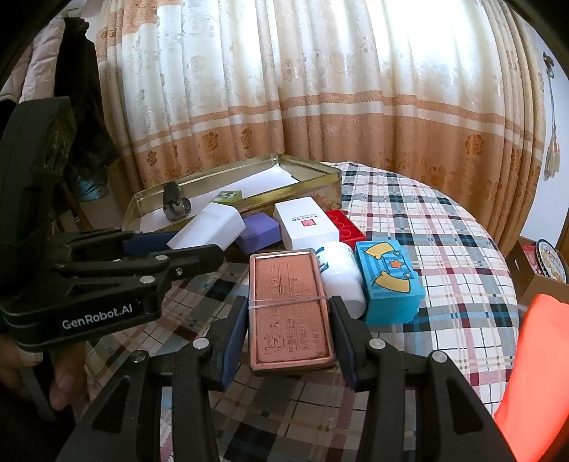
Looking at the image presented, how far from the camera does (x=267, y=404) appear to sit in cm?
9.6

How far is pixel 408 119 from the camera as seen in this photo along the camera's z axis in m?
0.467

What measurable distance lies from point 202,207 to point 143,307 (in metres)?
0.277

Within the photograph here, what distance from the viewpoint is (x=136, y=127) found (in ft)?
2.566

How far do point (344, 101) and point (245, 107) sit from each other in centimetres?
33.4

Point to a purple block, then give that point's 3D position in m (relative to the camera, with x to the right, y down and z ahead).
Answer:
(258, 231), at (-0.026, -0.012, 0.197)

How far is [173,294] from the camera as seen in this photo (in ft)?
0.609

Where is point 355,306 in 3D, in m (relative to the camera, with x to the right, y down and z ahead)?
(0.044, 0.039, 0.131)

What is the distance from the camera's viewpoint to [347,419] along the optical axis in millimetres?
82

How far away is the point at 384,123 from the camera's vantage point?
489 millimetres

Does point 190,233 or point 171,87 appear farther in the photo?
point 171,87

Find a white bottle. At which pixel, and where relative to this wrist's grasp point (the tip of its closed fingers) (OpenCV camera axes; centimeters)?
[341,281], offset (3.5, -1.3, 1.0)

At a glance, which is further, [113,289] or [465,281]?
[465,281]

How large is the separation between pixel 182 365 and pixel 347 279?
0.364ft

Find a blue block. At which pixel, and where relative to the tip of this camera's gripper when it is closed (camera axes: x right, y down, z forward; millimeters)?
(389, 284), offset (66, -10, 0)

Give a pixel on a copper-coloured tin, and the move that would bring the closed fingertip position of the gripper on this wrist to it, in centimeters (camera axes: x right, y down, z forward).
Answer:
(292,309), offset (0.2, -0.3, -1.9)

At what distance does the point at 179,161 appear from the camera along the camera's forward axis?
0.820 meters

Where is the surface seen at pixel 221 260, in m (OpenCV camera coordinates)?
(-0.045, 0.011, 0.143)

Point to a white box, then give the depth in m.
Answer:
(306,227), 0.180 m

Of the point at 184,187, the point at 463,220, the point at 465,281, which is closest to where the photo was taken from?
the point at 465,281

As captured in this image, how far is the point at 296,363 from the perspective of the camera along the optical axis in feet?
0.297

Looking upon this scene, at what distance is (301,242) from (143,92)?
44.37 inches

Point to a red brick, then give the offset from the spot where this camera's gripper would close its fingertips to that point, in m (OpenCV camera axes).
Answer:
[345, 226], offset (0.058, -0.055, 0.084)
